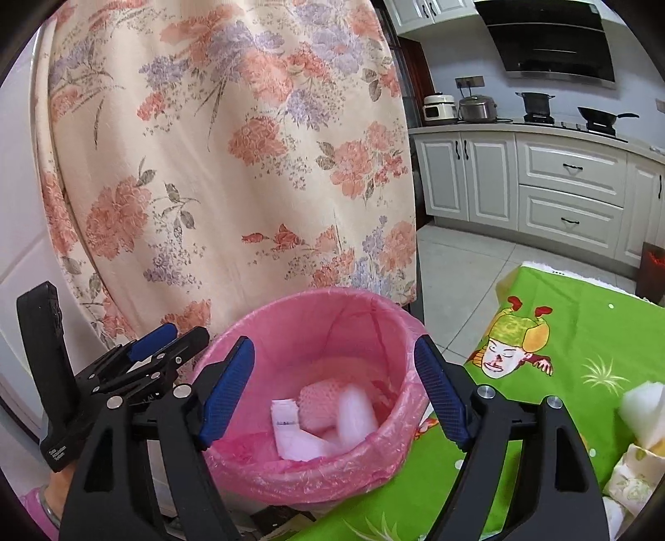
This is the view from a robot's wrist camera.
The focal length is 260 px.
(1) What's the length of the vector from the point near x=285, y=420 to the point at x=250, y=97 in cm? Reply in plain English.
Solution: Straight-line distance, the point near x=285, y=420 to the point at x=250, y=97: 45.6 cm.
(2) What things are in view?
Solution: There is a floral curtain, a bin with a pink liner, a green patterned covering, pale cabinets, pots, a pan, a cooker hood and two black grippers.
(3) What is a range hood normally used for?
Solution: It draws away smoke, steam and smells from cooking.
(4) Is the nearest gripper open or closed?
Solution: It is open.
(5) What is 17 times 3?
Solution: 51
